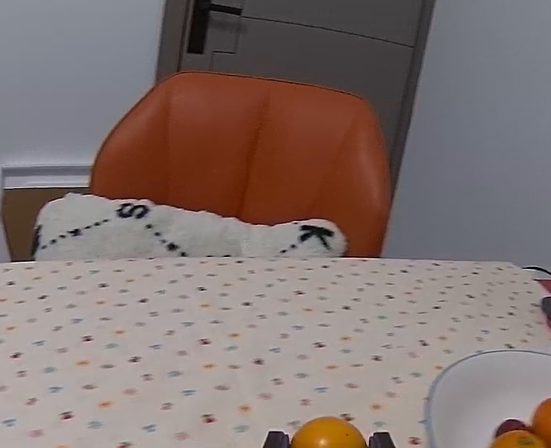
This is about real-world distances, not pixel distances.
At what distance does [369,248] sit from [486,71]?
98.1cm

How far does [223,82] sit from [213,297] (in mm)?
531

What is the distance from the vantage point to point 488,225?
1.404m

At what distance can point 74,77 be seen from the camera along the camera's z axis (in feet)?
5.053

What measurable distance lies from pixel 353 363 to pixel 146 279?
0.206m

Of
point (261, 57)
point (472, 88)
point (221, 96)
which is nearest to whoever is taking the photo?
point (221, 96)

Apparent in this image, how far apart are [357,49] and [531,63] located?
0.639 m

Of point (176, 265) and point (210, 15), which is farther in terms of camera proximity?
point (210, 15)

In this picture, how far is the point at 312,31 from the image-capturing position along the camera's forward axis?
1.670 m

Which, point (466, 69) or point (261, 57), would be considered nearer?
point (466, 69)

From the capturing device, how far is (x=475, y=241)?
1.461m

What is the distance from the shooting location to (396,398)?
341 mm

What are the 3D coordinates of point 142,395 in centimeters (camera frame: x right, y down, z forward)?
(-8.7, 10.6, 31.8)

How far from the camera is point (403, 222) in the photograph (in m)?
1.859

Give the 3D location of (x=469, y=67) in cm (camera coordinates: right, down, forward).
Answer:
(58.1, -50.3, 151.6)

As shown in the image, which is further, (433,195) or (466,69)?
(433,195)

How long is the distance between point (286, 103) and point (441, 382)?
63.9 cm

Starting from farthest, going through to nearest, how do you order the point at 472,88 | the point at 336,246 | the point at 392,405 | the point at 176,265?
the point at 472,88 > the point at 336,246 > the point at 176,265 > the point at 392,405

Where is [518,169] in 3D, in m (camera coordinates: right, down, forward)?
(0.633, -0.163, 1.292)

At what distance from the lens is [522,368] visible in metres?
0.334

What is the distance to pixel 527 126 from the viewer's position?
1.268 meters

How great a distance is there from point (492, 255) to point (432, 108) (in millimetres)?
596

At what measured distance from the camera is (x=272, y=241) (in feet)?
2.475
